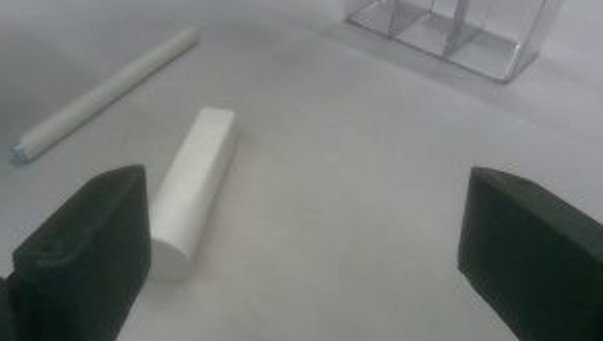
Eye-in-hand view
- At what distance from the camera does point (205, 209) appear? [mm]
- 186 millimetres
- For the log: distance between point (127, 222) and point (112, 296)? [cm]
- 1.4 centimetres
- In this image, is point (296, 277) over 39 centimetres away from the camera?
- No
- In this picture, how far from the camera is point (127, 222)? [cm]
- 8.3 centimetres
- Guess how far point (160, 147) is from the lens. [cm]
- 23.2 centimetres
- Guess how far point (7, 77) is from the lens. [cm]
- 26.9 centimetres
